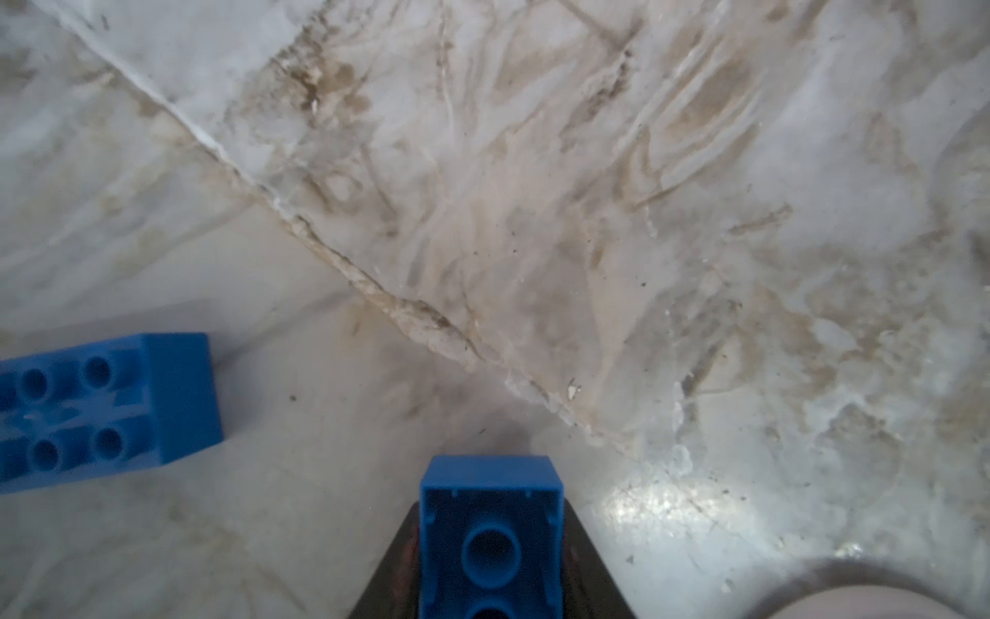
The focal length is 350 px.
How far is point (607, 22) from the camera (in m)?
0.101
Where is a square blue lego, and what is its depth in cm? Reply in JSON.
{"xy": [108, 407], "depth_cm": 8.6}
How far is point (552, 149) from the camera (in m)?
0.101
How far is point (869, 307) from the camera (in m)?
0.098
